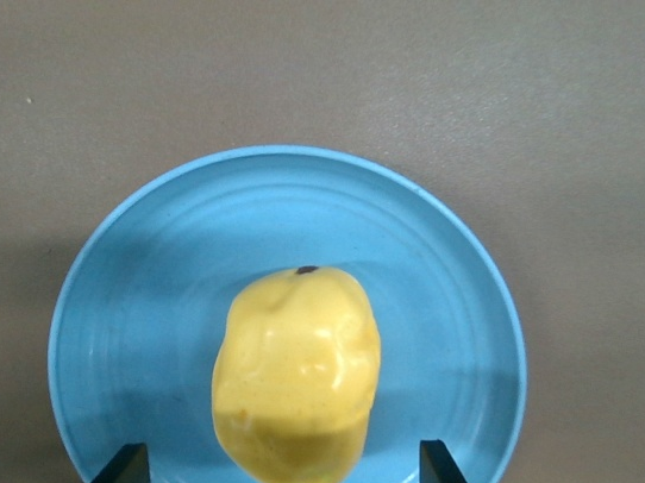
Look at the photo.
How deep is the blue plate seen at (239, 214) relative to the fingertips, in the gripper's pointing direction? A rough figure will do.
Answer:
approx. 3 centimetres
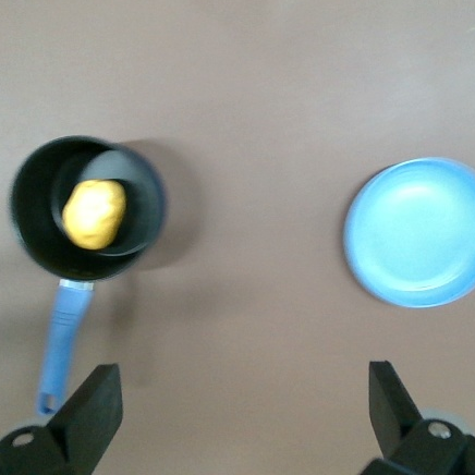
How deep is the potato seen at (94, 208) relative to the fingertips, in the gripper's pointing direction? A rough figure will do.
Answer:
approx. 35 centimetres
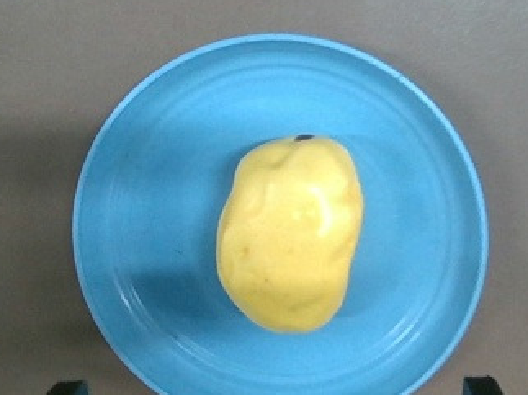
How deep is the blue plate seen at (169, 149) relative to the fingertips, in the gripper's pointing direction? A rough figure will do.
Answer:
approx. 15 centimetres
